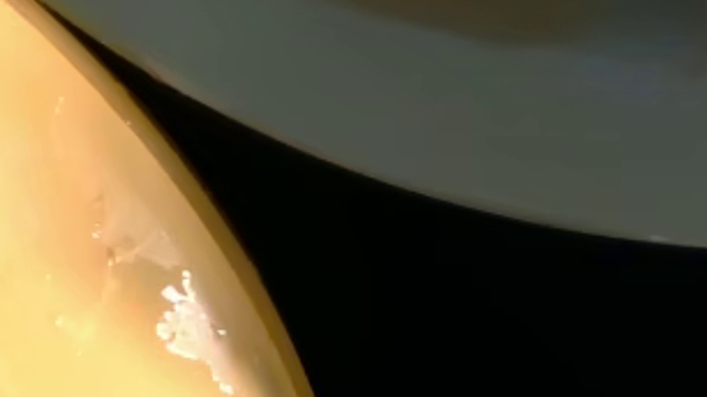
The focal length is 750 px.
Euclidean distance the surface at (229, 361) to the surface at (12, 109) (inches): 2.0
d(the surface at (705, 98), the surface at (61, 261)) (inches): 3.6
the surface at (42, 351) observed depth (inches): 4.7
straight-line distance the surface at (430, 178) to the surface at (42, 351) (inches): 2.9
the surface at (61, 261) vs the surface at (430, 178) nearer camera: surface at (430, 178)
the surface at (229, 361) z-depth (inches): 4.3
closer: the surface at (12, 109) or the surface at (705, 98): surface at (705, 98)
distance from camera to the surface at (12, 114) (inches): 4.3
